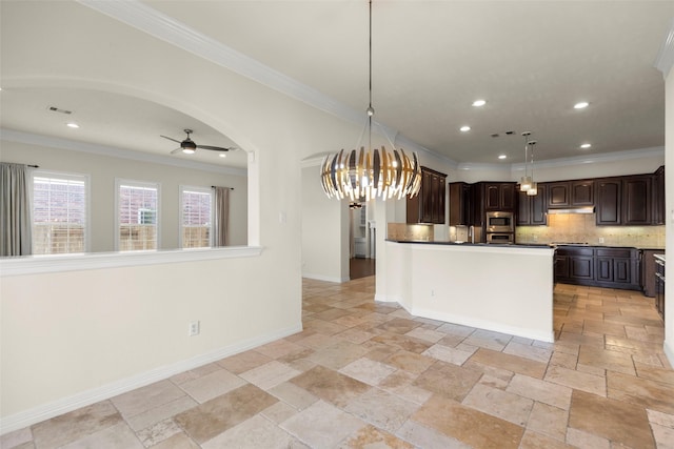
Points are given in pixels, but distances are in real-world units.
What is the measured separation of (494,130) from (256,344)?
17.1ft

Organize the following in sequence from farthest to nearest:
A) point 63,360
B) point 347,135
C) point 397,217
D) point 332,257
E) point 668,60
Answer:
1. point 332,257
2. point 397,217
3. point 347,135
4. point 668,60
5. point 63,360

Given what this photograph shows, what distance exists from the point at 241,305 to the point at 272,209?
3.66 feet

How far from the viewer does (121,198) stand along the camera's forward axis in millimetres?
7039

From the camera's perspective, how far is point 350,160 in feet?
8.16

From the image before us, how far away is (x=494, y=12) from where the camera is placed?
2.58 m

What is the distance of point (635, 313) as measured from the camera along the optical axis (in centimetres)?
488

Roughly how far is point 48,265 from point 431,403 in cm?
296

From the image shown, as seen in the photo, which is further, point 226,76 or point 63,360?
point 226,76

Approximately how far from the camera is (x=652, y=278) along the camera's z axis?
6.02 meters

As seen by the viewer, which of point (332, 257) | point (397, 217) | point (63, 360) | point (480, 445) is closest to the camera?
point (480, 445)

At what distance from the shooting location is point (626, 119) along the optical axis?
4.96 metres

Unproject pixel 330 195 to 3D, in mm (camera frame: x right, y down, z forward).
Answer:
(-61, -263, 2842)

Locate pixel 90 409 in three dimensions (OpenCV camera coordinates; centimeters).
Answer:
(-182, 137, 235)

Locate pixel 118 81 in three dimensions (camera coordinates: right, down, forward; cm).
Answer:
(-173, -113, 252)

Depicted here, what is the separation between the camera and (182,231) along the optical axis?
27.0ft

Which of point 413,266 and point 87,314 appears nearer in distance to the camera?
point 87,314

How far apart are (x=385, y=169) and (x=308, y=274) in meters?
6.05

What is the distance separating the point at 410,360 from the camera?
3.19 meters

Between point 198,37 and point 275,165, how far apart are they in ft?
4.65

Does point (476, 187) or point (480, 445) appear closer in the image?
point (480, 445)

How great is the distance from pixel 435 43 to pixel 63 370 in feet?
13.5

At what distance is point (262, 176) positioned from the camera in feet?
11.8
